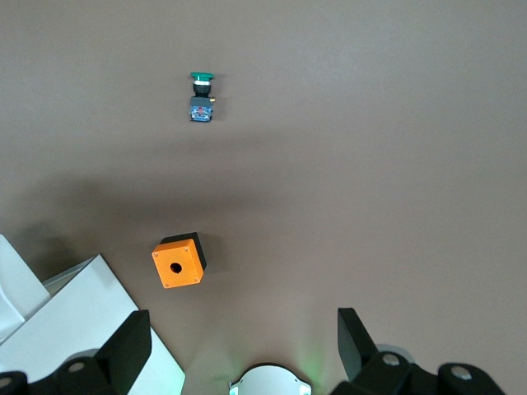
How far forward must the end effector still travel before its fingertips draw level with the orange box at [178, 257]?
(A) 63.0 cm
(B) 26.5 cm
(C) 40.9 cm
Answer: (C)
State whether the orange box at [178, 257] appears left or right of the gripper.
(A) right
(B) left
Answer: (B)
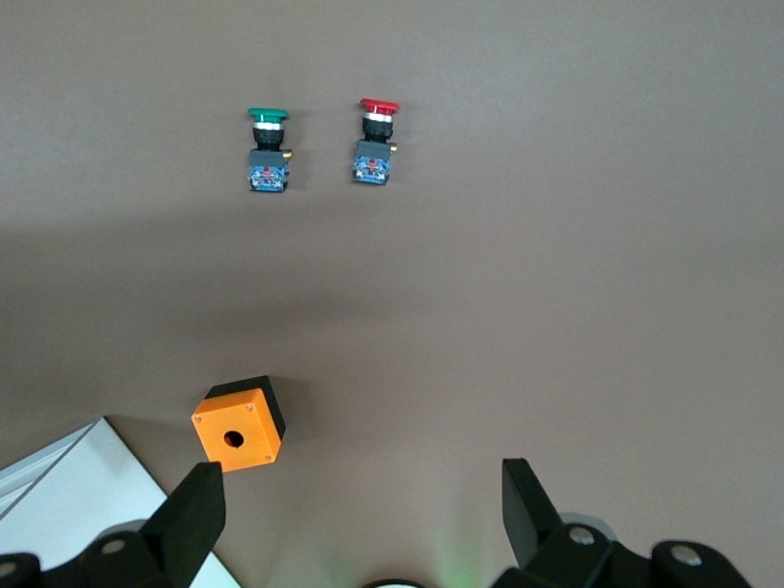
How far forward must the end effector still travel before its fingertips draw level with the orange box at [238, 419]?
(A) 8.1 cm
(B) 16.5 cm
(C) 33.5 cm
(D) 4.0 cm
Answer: (C)
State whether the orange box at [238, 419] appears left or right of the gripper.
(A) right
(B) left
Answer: (B)
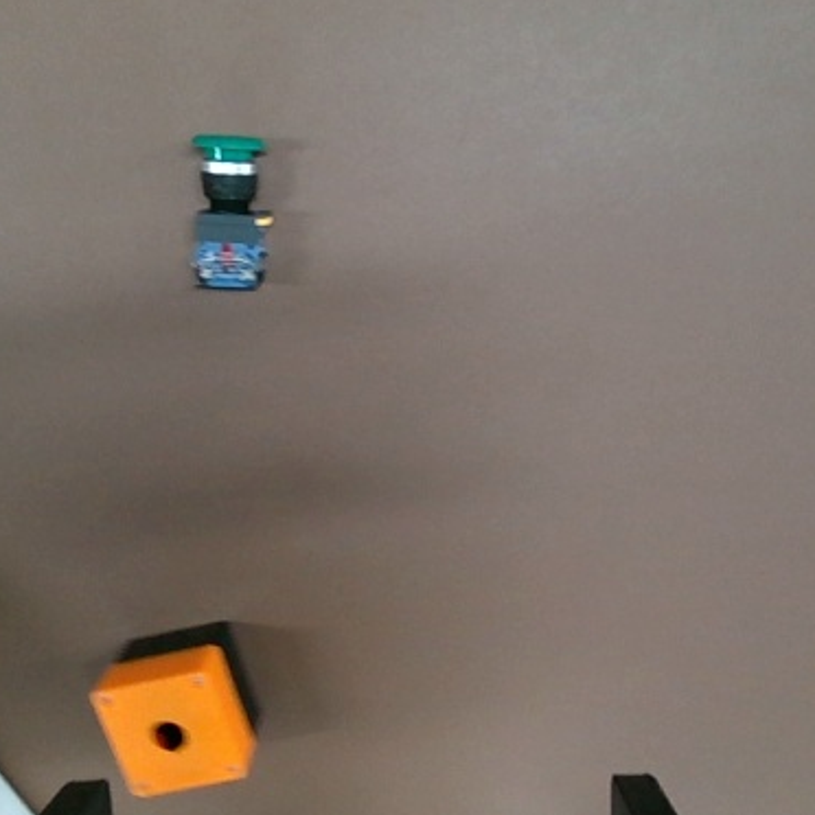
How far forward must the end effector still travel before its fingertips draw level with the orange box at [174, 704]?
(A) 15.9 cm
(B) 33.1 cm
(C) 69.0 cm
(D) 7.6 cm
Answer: (B)
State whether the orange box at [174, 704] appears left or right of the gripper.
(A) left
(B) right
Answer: (A)
